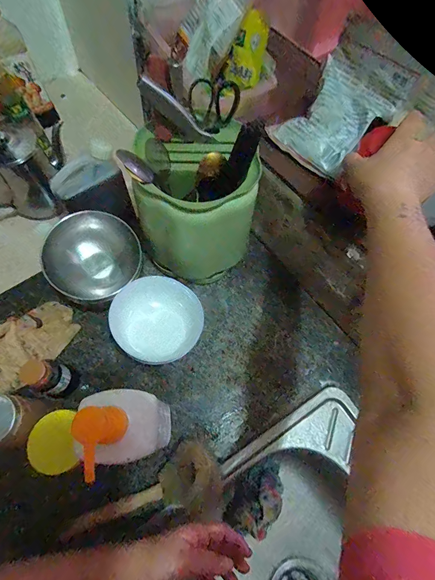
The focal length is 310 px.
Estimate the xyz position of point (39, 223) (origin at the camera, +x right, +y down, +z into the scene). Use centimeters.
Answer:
(-38.4, -14.4, 66.5)

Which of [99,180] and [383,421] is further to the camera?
[99,180]

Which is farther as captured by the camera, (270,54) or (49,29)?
(49,29)

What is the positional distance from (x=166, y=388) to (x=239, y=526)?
269mm

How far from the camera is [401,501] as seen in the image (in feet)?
0.540

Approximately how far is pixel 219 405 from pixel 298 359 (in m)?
0.161

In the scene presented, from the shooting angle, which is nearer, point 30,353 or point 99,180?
point 30,353

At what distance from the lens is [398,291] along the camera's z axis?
272 mm

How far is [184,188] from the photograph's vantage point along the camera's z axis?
447 mm

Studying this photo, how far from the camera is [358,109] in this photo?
48.6 cm

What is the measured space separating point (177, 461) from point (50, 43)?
1.069 m

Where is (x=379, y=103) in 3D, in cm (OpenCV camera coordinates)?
(25.4, -29.2, 48.4)

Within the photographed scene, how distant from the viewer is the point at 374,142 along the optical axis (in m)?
0.394

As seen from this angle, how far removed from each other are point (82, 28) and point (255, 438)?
110.1cm

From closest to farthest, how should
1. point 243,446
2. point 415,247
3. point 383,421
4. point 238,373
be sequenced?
point 383,421
point 415,247
point 243,446
point 238,373

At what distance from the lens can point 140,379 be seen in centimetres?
52.1

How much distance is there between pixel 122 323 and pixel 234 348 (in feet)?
0.659

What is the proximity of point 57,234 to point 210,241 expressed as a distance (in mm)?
256

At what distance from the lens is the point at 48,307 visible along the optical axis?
0.537 metres

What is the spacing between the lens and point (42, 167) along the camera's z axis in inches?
23.76

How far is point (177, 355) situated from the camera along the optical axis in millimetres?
494

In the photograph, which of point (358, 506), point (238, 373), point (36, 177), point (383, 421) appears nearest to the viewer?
point (358, 506)

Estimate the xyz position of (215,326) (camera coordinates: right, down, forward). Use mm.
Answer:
(-4, 68, 568)
